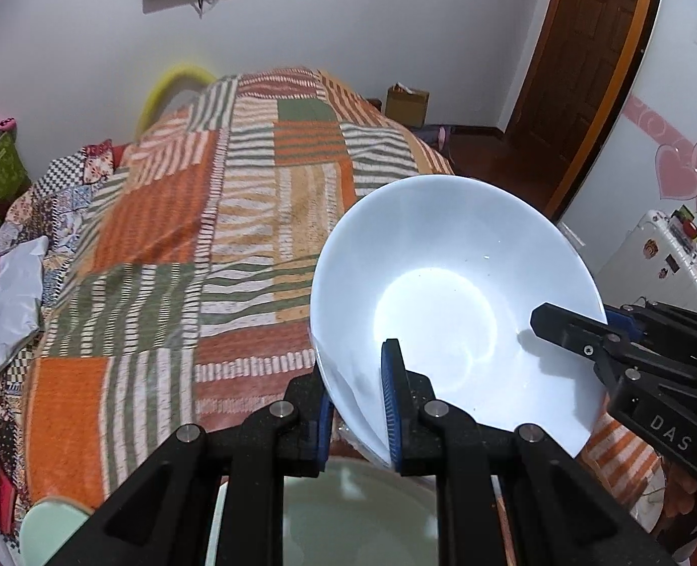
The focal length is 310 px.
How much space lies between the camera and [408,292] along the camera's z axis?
0.158 meters

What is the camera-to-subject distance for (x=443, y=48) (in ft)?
4.395

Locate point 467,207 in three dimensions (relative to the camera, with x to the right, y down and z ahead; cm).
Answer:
(6.3, -4.0, 15.2)

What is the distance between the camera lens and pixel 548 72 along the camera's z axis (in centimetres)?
134.7

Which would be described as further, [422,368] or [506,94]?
[506,94]

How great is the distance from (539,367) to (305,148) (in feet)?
1.476

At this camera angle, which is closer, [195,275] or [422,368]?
[422,368]

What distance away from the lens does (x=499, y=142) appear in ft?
6.457

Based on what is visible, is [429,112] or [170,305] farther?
[429,112]

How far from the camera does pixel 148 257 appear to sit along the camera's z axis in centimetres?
31.1

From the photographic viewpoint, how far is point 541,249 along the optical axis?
0.483ft

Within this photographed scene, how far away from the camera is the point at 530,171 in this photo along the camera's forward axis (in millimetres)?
1779

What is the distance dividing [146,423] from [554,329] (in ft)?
0.976

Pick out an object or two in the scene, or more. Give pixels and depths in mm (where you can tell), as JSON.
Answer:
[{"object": "pale green dish", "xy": [356, 524], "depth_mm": 161}, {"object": "wooden door", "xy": [587, 47]}, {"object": "large white bowl", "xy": [441, 299], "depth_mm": 161}]

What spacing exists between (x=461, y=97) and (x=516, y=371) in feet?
6.862

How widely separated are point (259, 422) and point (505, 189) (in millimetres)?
1876

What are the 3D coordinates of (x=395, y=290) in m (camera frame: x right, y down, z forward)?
(0.024, 0.004, 0.156)

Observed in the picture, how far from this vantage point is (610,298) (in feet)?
2.253
